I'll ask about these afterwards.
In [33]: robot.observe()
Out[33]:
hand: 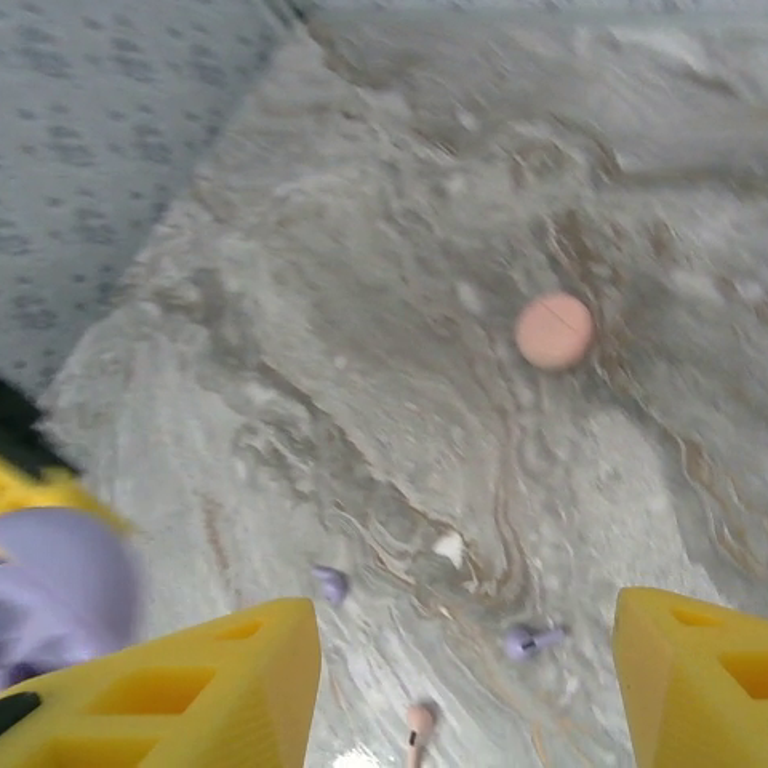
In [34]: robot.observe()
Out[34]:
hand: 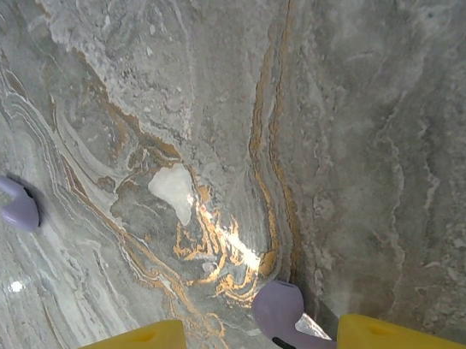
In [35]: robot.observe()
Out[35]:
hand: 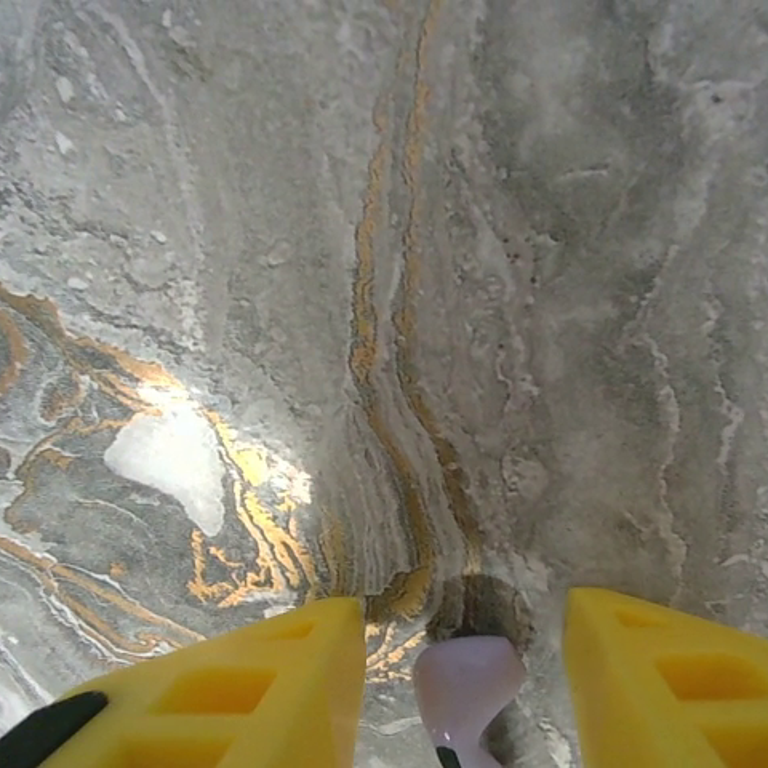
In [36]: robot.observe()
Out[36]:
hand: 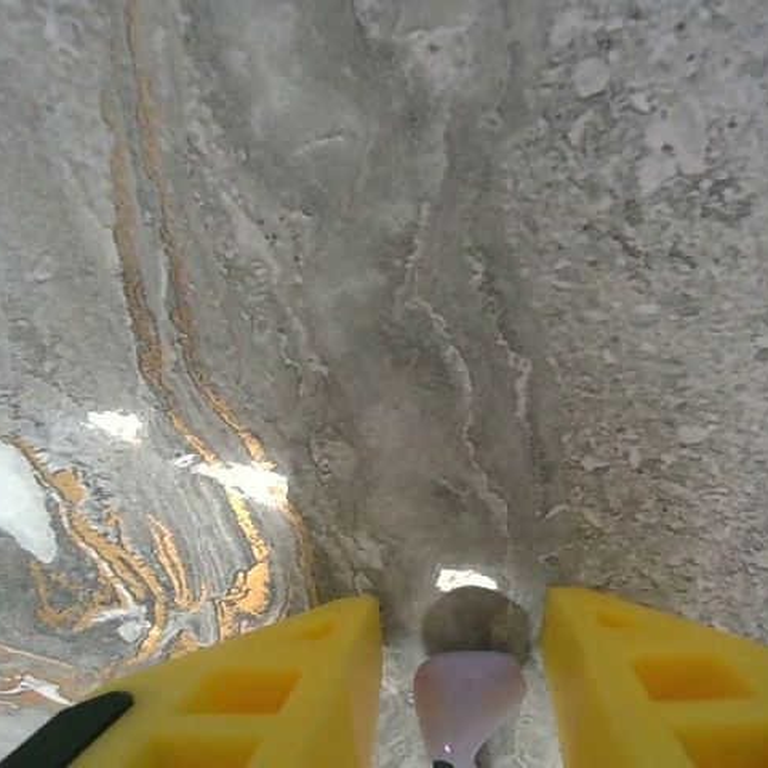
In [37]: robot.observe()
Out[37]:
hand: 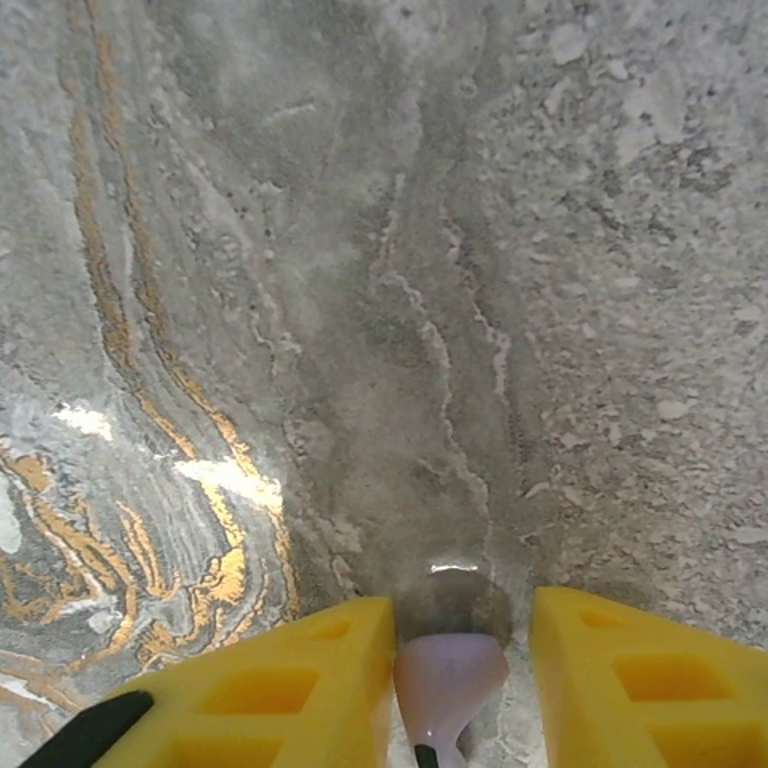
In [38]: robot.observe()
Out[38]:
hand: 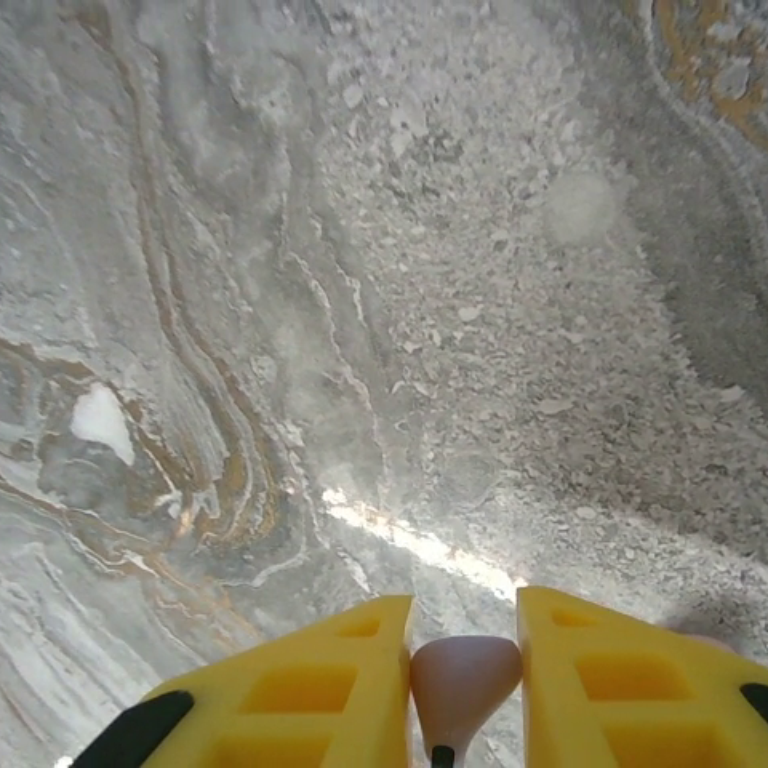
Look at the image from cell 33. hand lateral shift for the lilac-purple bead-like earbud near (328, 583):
Left by 8 cm.
